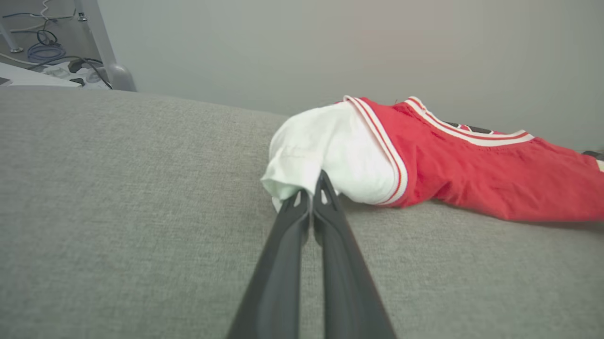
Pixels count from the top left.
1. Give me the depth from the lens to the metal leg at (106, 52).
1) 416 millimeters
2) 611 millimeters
1
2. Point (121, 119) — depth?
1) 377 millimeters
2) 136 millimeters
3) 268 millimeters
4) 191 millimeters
4
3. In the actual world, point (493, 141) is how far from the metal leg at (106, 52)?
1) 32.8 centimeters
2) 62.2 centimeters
2
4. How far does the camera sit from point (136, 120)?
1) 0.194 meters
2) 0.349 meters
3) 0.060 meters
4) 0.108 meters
1
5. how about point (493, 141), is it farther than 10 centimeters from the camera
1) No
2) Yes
2
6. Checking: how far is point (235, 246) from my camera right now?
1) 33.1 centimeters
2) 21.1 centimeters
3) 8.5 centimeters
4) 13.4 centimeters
4
